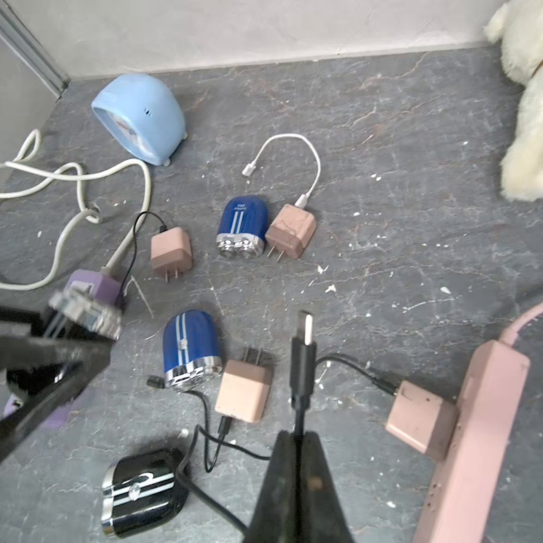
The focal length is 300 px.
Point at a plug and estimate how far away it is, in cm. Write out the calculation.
Pixel: (242, 397)
Edge pixels: (222, 377), (269, 390)
Apparent size = √((269 − 222)² + (390 − 377)²) = 49 px
True size ≈ 4.5 cm
Distance from the camera = focal length × true size / apparent size = 300 × 4.5 / 49 = 27.6 cm
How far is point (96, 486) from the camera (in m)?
0.29
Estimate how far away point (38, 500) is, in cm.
29.8
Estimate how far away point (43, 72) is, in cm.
60.4
